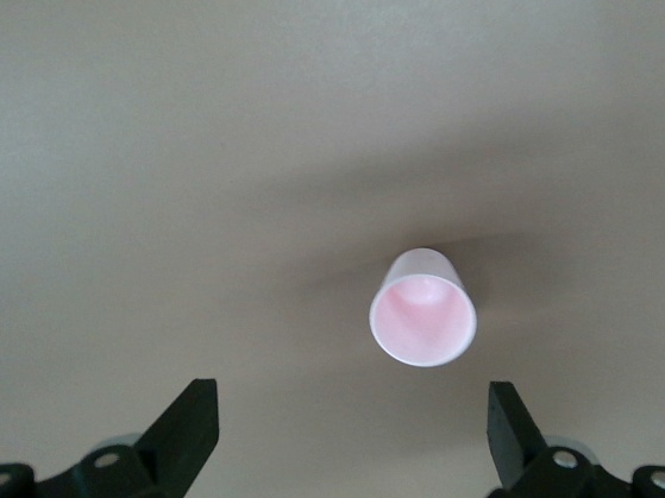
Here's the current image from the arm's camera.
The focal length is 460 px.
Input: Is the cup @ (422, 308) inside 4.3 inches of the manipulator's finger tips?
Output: no
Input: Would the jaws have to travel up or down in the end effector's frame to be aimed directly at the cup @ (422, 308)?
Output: down
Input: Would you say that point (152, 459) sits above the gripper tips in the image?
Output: no
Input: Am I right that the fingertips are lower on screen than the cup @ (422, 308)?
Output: yes
